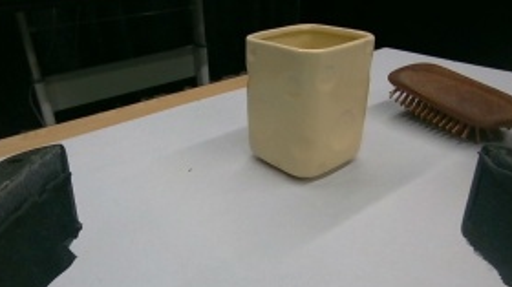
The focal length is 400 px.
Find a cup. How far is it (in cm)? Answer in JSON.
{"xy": [309, 59], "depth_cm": 27.9}
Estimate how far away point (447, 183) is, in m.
0.331
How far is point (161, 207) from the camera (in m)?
0.313
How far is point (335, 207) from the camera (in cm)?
30.7
